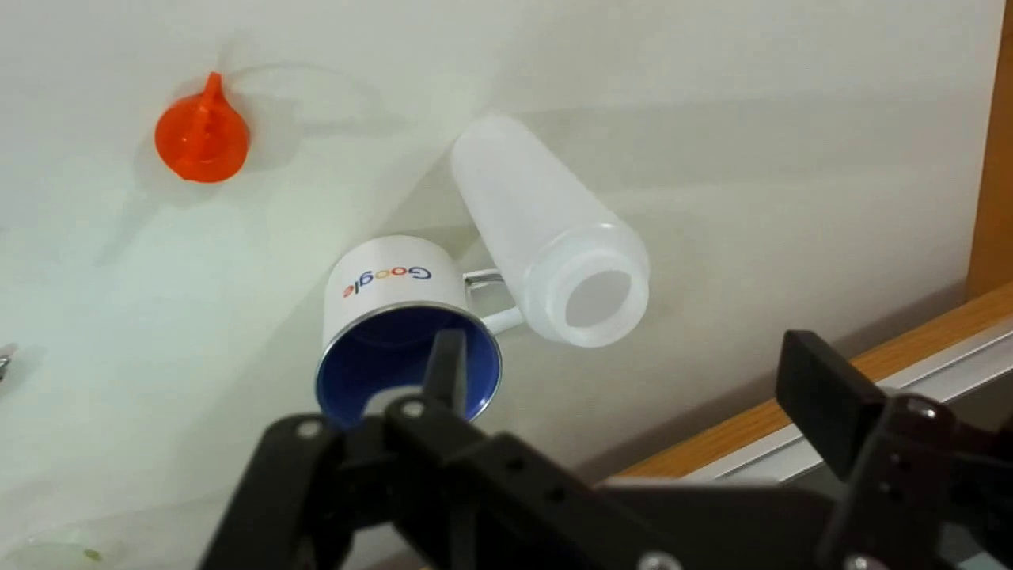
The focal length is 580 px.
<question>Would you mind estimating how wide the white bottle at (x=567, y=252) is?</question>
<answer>Around 45 mm across.</answer>
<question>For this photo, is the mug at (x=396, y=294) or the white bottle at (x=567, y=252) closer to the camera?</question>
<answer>The white bottle is closest.</answer>
